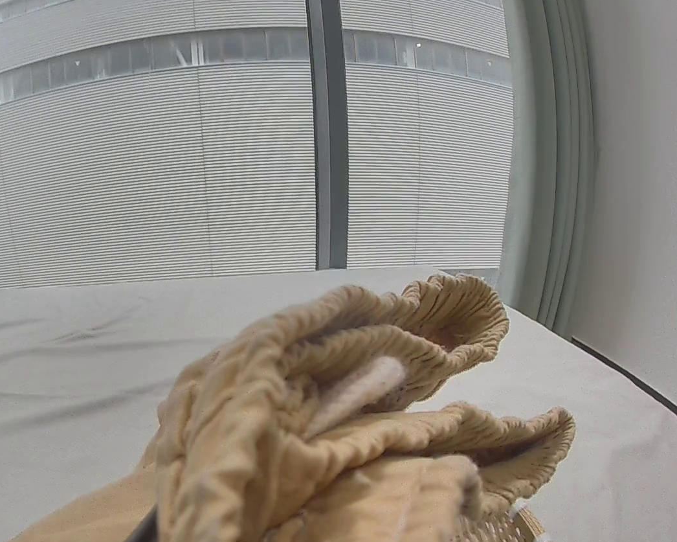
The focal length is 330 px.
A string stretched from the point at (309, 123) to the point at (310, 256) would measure 19 in.
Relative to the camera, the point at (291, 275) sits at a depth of 42 in.
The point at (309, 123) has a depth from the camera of 46 in.
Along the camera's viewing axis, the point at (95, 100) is 35 in out.
